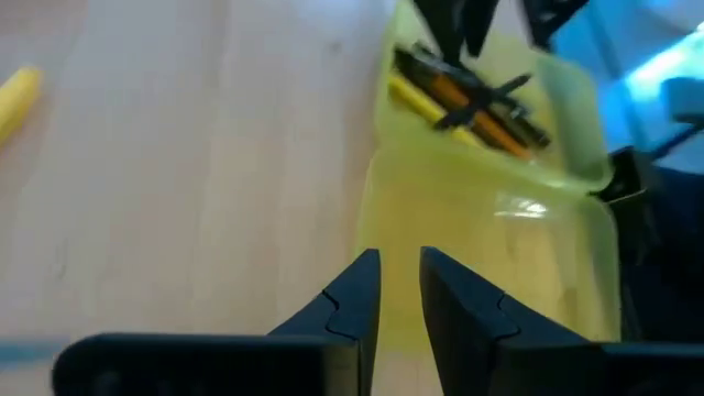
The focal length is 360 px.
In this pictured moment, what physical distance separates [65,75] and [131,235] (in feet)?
0.38

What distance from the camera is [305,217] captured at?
24.6 centimetres

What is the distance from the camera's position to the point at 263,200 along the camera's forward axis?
240mm

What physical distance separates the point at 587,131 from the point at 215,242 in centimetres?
33.3

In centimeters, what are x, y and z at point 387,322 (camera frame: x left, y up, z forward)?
(-2.2, -8.1, 23.9)

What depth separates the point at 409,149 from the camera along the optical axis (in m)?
0.30

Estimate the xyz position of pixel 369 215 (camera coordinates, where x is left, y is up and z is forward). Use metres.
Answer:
(-0.010, -0.009, 0.264)

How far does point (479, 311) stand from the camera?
0.07 metres

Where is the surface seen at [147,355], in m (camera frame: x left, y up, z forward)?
(0.021, -0.015, 0.036)

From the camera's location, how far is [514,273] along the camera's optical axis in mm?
291

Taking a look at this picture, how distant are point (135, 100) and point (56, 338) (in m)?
0.15

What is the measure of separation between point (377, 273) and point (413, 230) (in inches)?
7.45

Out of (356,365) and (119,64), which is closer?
(356,365)

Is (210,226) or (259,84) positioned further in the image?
(259,84)

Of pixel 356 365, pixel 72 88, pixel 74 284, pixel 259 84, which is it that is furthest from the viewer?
pixel 259 84

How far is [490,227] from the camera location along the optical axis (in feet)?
0.98

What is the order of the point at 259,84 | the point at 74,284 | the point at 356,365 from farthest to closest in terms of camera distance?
the point at 259,84, the point at 74,284, the point at 356,365

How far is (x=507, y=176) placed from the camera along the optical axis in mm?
317

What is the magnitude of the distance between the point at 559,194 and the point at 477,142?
0.303 ft

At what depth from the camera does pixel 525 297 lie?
0.937ft

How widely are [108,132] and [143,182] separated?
0.04 metres

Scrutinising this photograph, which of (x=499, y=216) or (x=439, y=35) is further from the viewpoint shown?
(x=499, y=216)

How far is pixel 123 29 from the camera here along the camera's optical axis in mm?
251
